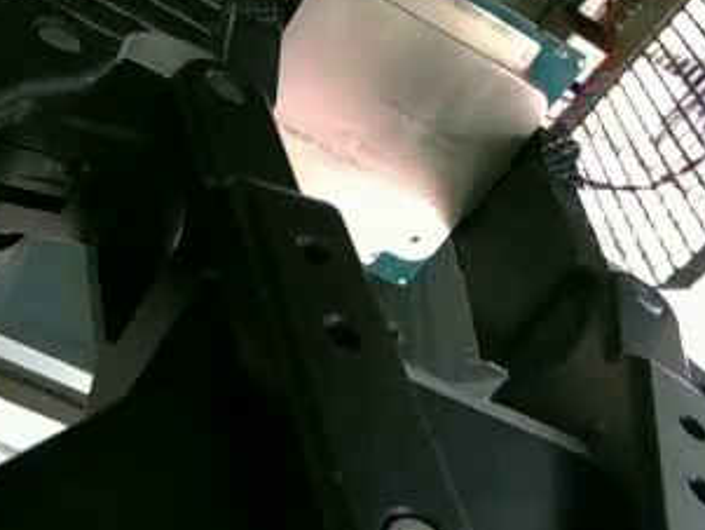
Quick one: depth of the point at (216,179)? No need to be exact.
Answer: 4 inches
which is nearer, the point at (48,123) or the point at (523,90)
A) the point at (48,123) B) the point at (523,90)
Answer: A
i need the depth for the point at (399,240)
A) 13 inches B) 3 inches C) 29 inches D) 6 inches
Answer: D
